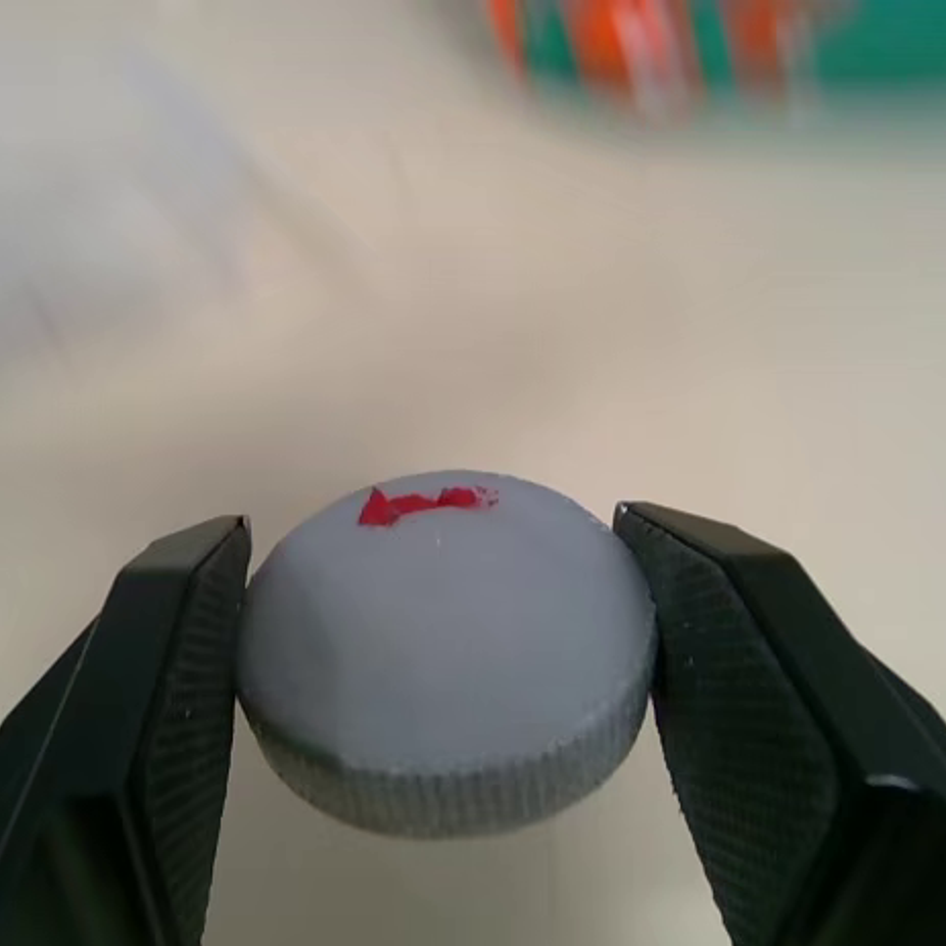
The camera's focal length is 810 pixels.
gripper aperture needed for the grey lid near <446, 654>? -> roughly 1.7in
